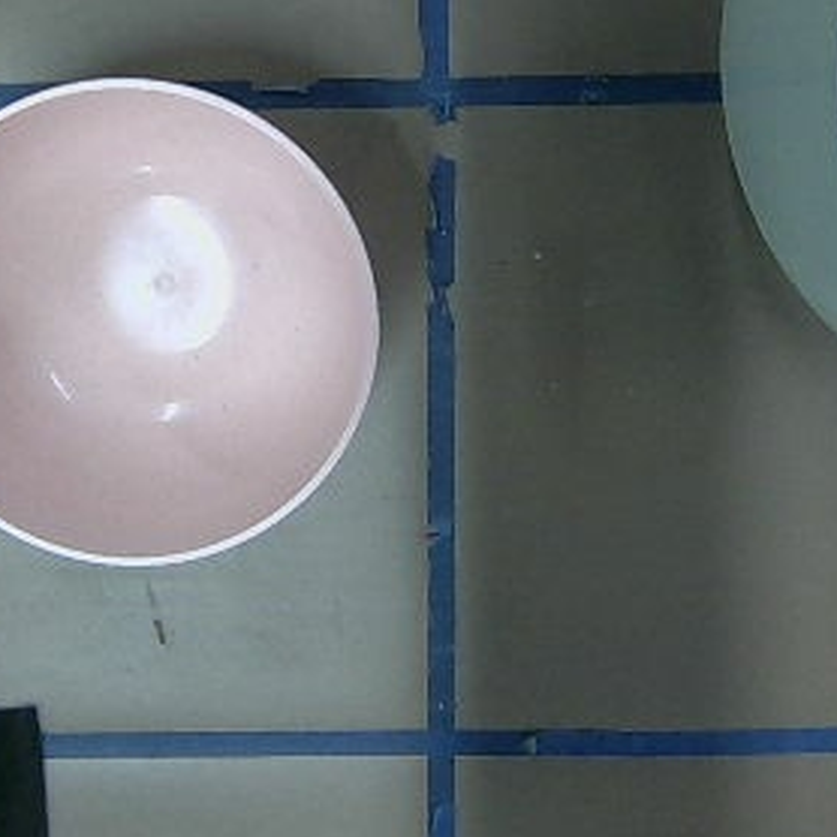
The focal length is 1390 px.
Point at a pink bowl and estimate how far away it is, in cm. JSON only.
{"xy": [133, 296], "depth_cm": 47.2}
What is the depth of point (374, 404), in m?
0.49
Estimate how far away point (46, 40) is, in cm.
46.7
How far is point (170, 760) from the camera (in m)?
0.51
